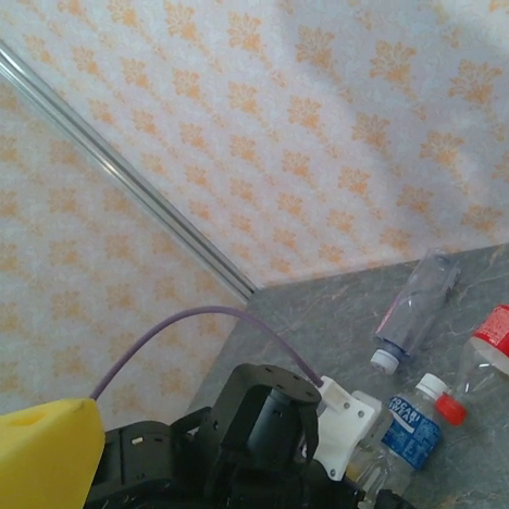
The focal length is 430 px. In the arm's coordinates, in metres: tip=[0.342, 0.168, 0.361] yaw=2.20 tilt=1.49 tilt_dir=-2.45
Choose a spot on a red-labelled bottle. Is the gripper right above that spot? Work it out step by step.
Red-labelled bottle: at (508, 337)
Going straight down, the gripper lands: below the image
Gap right in the image ≈ 0.030 m
Gap up in the image ≈ 0.247 m
Image right, in the arm's axes = (cos(yaw), sin(yaw)) = (cos(2.20), sin(2.20)) = (-0.589, 0.808)
Image up, in the arm's axes = (-sin(yaw), cos(yaw)) = (-0.808, -0.589)
Move = gap right × image right + gap up × image up = 0.030 × (-0.589, 0.808) + 0.247 × (-0.808, -0.589) = (-0.217, -0.121) m
Goal = tip + move = (0.342, 0.168) + (-0.217, -0.121) = (0.125, 0.047) m
Length of the move = √((-0.217)² + (-0.121)²) = 0.248 m
Lined up (within 0.02 m)? 0.248 ≥ 0.02, so no
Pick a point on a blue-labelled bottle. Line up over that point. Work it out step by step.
Blue-labelled bottle: at (410, 430)
Going straight down, the gripper lands: below the image
Gap right in the image ≈ -0.095 m
Gap up in the image ≈ 0.205 m
Image right, in the arm's axes = (cos(yaw), sin(yaw)) = (cos(2.20), sin(2.20)) = (-0.589, 0.808)
Image up, in the arm's axes = (-sin(yaw), cos(yaw)) = (-0.808, -0.589)
Move = gap right × image right + gap up × image up = -0.095 × (-0.589, 0.808) + 0.205 × (-0.808, -0.589) = (-0.110, -0.198) m
Goal = tip + move = (0.342, 0.168) + (-0.110, -0.198) = (0.232, -0.030) m
Length of the move = √((-0.110)² + (-0.198)²) = 0.227 m
Lined up before moving (within 0.02 m)? 0.227 ≥ 0.02, so no
